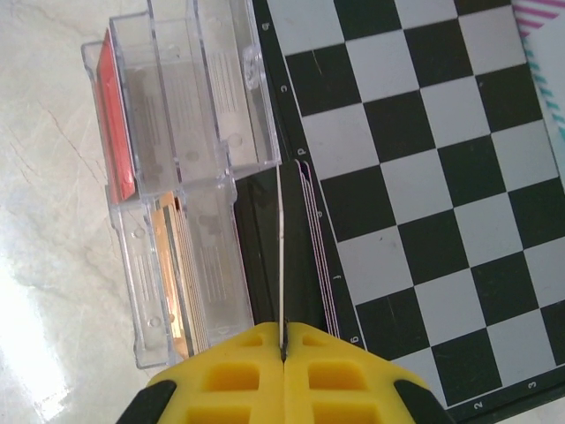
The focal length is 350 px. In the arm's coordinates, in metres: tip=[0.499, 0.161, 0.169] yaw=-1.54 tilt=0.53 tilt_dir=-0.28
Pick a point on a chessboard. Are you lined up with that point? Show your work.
Chessboard: at (407, 99)
Going straight down, the gripper lands at: (249, 281)
Error right in the picture ≈ 0.100 m
Error up in the picture ≈ 0.111 m
Picture right, in the arm's axes = (cos(yaw), sin(yaw)) = (cos(-1.54), sin(-1.54)) = (0.031, -1.000)
Picture up, in the arm's axes = (-sin(yaw), cos(yaw)) = (1.000, 0.031)
Move = error right × picture right + error up × picture up = 0.100 × (0.031, -1.000) + 0.111 × (1.000, 0.031) = (0.114, -0.097) m
Target = tip + move = (0.499, 0.161) + (0.114, -0.097) = (0.613, 0.064) m
Length of the move = √(0.114² + (-0.097)²) = 0.150 m
Lined up (within 0.02 m)? 0.150 ≥ 0.02, so no
